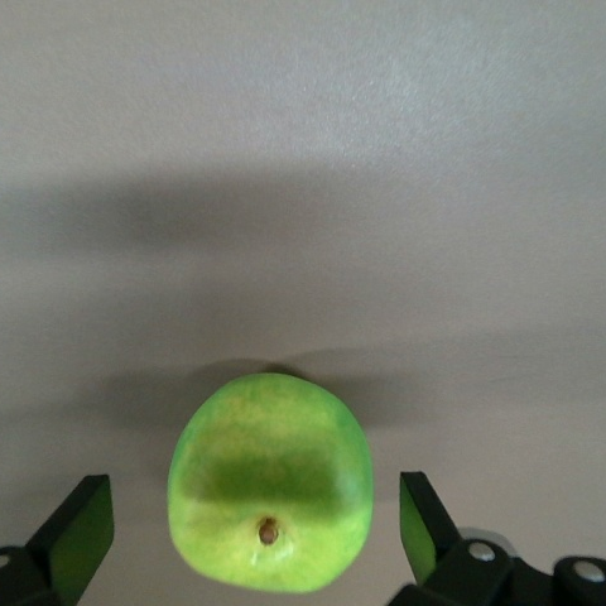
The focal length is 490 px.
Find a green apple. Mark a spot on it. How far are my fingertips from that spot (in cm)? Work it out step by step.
Where the fingertips would meet: at (256, 482), depth ≈ 16.4 cm
Green apple: at (269, 482), depth ≈ 16.8 cm
Forward = object depth - fingertip depth = 16.8 - 16.4 = 0.4 cm
Right of the fingertips ≈ 0.4 cm
Down from the fingertips ≈ 0.2 cm
Distance = √(forward² + right² + down²) = √(0.4² + 0.4² + 0.2²) = 0.6 cm
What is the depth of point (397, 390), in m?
0.223
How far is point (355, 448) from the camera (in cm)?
18.7
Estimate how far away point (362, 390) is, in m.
0.223
